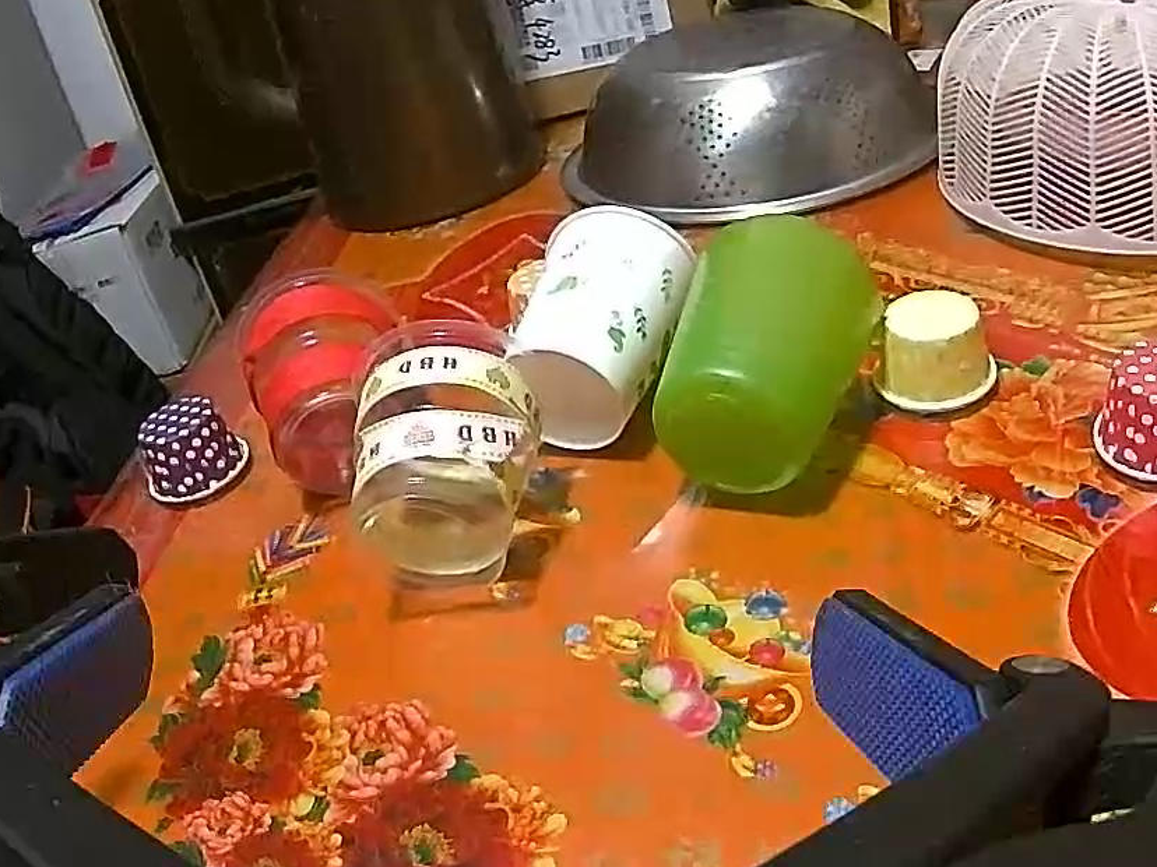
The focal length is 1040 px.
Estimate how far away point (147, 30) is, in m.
1.277
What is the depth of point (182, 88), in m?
1.316
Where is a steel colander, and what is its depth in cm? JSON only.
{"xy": [795, 108], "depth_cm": 55.1}
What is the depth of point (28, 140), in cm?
166.5
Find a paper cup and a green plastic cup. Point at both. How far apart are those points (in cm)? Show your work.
Paper cup: pixel (594, 334), depth: about 37.9 cm
Green plastic cup: pixel (780, 309), depth: about 33.8 cm
Offset across the image: about 5.9 cm
Depth offset = 37.9 - 33.8 = 4.1 cm
Total distance = sqrt(offset across the image^2 + depth offset^2) = sqrt(5.9^2 + 4.1^2) = 7.2 cm
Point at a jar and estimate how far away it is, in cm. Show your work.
Position in the image: (446, 416)
Edges: (438, 577), (455, 321)
Size in the image = sqrt((455 - 438)^2 + (577 - 321)^2) = 257 px
True size: about 9.0 cm
Depth = focal length * true size / size in the image = 1040 * 9.0 / 257 = 36.4 cm
